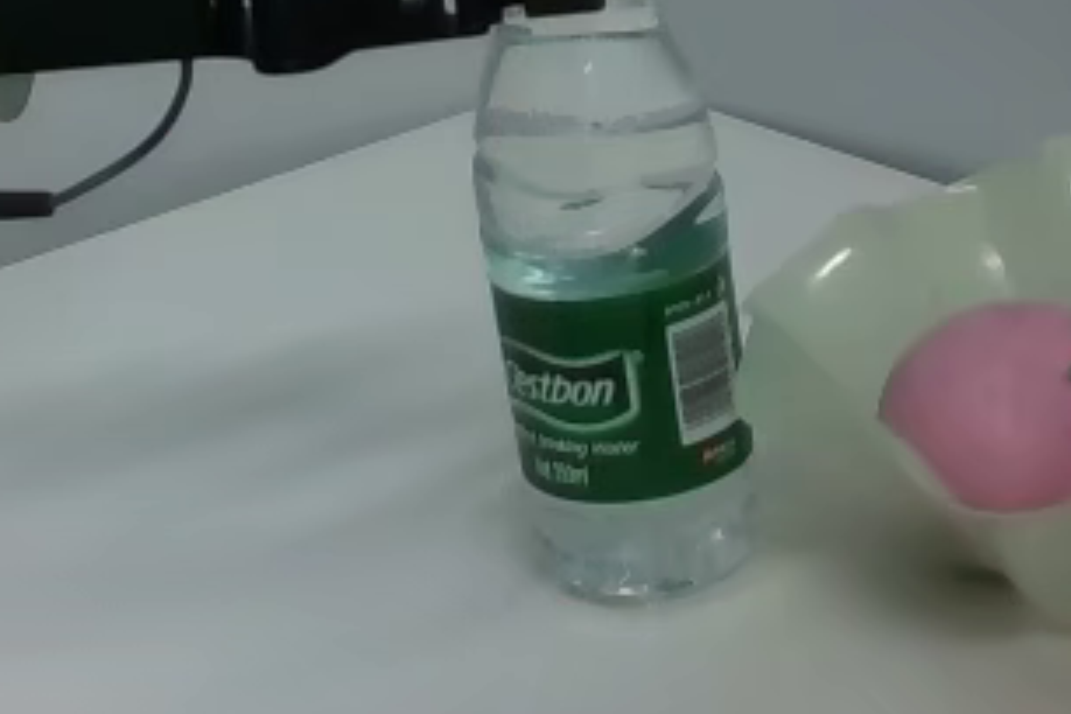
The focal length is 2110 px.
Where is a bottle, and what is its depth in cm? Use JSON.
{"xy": [593, 145], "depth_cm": 49.5}
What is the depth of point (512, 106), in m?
0.502
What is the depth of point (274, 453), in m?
0.668
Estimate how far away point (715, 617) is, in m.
0.526
